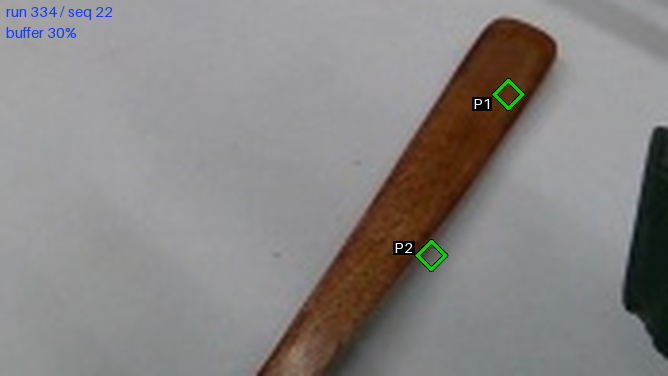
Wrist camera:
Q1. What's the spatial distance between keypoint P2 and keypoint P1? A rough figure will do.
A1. 4 cm

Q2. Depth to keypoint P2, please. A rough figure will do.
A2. 15 cm

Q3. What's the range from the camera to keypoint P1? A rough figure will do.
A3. 17 cm

